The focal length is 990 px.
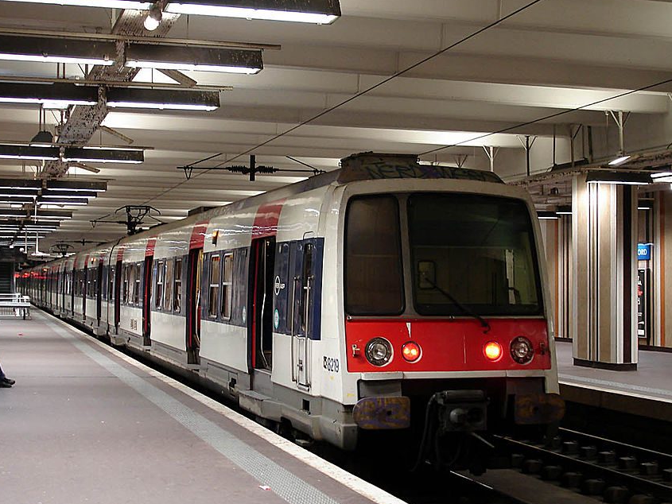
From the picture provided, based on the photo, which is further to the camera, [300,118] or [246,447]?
[300,118]

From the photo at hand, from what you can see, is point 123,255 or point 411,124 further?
point 123,255

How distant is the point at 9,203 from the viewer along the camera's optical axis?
2842 centimetres

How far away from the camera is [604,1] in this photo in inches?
475

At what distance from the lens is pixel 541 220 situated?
30.1m

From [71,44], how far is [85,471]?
456cm

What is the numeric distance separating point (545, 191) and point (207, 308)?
10.9 metres

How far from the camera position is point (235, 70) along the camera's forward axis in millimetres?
10546

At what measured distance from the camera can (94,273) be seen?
101 feet

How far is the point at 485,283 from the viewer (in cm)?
951

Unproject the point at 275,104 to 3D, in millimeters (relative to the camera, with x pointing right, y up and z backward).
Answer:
(-1089, 2656, -17734)

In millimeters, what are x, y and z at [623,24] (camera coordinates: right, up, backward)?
(3526, 2800, -12216)

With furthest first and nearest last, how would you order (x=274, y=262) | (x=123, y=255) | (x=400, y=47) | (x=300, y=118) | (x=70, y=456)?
(x=123, y=255)
(x=300, y=118)
(x=400, y=47)
(x=274, y=262)
(x=70, y=456)

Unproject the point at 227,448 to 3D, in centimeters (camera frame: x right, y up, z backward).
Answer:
(-102, -184, -918)

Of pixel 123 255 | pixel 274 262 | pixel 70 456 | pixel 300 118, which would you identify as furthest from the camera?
pixel 123 255

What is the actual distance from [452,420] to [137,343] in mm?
14152

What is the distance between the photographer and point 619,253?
1991cm

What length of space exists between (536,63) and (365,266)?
7276 millimetres

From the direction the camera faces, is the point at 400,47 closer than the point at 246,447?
No

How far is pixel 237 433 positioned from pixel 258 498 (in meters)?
2.96

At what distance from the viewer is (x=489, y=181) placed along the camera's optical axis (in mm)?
10145

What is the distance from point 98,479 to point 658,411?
8.89 meters

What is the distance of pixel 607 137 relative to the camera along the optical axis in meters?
19.3
